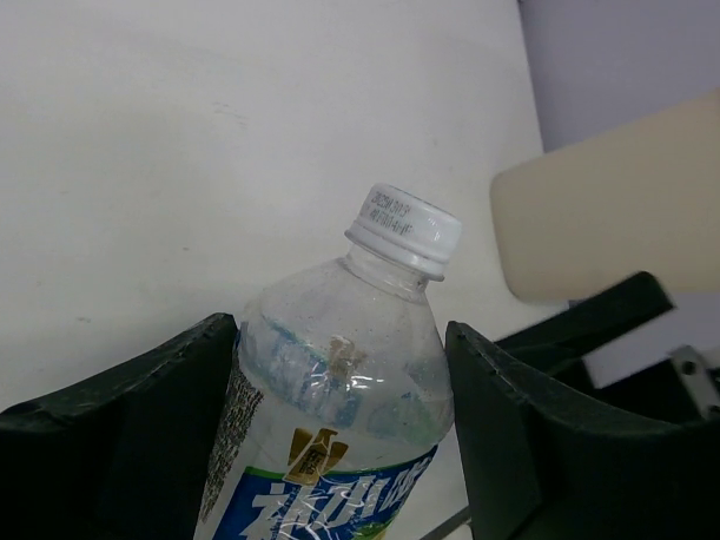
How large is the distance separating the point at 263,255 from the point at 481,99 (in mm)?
417

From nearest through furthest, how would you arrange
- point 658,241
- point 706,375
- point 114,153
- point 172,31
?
point 706,375
point 114,153
point 172,31
point 658,241

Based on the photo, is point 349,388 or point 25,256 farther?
point 25,256

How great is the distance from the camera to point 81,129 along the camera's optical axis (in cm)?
28.0

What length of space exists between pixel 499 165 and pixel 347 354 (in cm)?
56.6

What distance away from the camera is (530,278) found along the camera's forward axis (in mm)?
572

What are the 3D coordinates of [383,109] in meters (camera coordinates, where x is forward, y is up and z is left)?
(0.479, 0.166, -0.024)

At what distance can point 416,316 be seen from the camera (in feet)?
0.446

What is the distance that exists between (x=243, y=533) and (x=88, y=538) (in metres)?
0.056

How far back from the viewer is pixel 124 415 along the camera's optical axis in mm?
81

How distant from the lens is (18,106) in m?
0.259

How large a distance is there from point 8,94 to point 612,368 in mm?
797

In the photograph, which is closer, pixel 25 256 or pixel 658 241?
pixel 25 256

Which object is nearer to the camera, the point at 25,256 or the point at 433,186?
the point at 25,256

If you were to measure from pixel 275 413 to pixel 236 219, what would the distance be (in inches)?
9.81

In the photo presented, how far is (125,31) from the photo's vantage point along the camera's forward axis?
1.006 feet

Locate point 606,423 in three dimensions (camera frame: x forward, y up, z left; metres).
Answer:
(0.067, -0.022, -0.036)

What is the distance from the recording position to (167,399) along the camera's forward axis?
99 millimetres

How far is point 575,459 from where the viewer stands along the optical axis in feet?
0.198

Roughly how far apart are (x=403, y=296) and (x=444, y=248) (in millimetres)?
18

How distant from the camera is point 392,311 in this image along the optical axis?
131 millimetres

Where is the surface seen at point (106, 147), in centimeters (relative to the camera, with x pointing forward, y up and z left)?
(28.8, 7.6, 15.9)

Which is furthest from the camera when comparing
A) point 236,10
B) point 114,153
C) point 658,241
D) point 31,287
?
point 658,241
